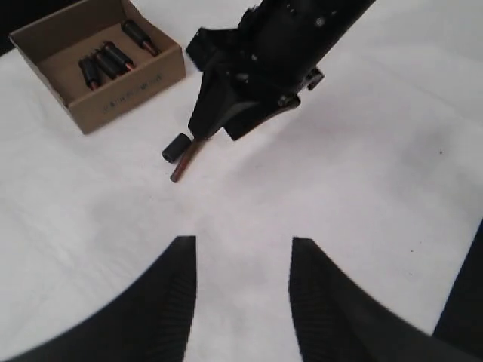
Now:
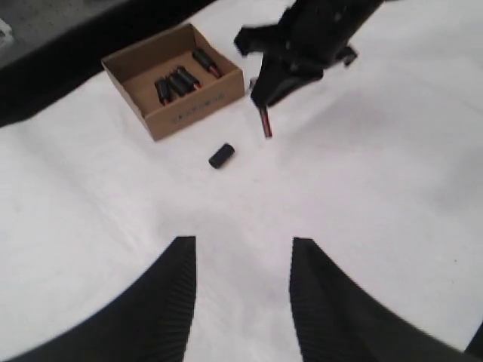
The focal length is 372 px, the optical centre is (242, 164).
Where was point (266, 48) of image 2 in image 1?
moved
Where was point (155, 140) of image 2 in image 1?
[84, 133]
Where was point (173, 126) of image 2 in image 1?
[105, 115]
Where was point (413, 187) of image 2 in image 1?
[372, 171]
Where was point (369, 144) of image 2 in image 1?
[325, 126]
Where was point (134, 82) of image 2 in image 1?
[53, 62]
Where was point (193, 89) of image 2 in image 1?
[126, 70]
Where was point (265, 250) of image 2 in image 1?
[222, 252]
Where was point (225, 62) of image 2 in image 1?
[160, 36]
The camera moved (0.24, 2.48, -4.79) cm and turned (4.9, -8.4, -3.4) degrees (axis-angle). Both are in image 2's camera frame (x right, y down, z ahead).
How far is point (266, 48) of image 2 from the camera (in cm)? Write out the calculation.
In image 1: it moved, so can't triangulate
Estimated depth ≈ 32.6 cm
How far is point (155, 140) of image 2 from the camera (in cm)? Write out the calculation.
In image 1: (84, 133)
Lens distortion: small
With the camera's turn undone = (84, 133) rotated by (-4.9, 8.4, 3.4) degrees = (147, 158)
Shift in y = 158 - 140 = 18 px
Pixels from centre = 158 - 164 = -6 px
Depth = (focal length · move down - pixels from centre · move ahead) / shift = (372 · 2.48 - (-6) · (-4.79)) / 18 = (922.56 - 28.74) / 18 = 893.82 / 18 = 49.7 cm
